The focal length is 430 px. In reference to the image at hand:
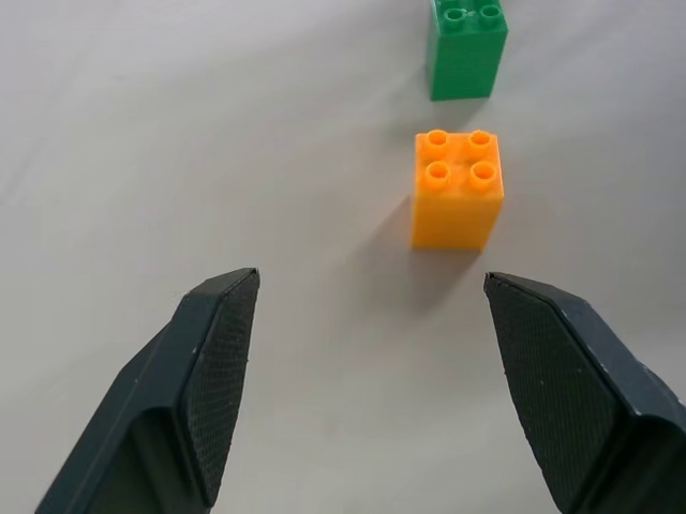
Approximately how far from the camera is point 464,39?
0.642ft

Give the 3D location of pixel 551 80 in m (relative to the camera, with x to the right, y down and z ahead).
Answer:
(0.109, -0.093, 0.219)

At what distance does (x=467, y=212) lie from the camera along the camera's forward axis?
0.536 ft

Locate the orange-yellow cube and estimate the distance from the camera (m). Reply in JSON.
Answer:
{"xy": [458, 190], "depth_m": 0.158}

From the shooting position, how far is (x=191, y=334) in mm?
67

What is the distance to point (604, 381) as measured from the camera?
0.202ft

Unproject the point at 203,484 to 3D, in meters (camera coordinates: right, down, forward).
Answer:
(-0.022, 0.036, 0.065)

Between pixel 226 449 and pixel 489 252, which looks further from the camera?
pixel 489 252

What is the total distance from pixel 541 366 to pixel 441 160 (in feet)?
0.349

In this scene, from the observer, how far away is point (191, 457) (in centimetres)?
6.2

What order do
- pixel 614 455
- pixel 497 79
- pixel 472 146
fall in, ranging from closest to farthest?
pixel 614 455, pixel 472 146, pixel 497 79

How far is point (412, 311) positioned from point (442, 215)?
0.132ft

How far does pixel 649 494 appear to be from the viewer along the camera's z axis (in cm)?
5.9

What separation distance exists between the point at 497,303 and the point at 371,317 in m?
0.081

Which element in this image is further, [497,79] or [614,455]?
[497,79]

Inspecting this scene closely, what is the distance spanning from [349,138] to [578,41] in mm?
139

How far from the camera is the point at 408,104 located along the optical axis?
0.740 ft

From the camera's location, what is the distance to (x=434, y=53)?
0.207m
